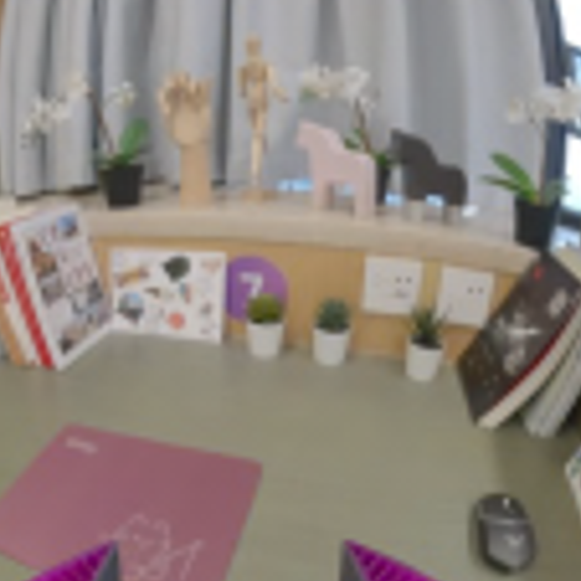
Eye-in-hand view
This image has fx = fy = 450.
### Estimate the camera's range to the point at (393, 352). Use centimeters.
About 73.6 centimetres.

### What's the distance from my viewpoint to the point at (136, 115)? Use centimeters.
It's about 107.5 centimetres away.

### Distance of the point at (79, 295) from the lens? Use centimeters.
Roughly 70.4 centimetres from the viewpoint.

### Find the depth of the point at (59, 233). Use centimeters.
It's roughly 67.1 centimetres from the lens.

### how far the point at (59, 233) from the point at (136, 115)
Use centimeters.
Best guess: 54.8 centimetres.

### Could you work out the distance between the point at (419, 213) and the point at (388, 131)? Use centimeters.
Best guess: 30.1 centimetres.

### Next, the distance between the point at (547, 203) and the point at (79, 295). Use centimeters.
Just about 81.9 centimetres.

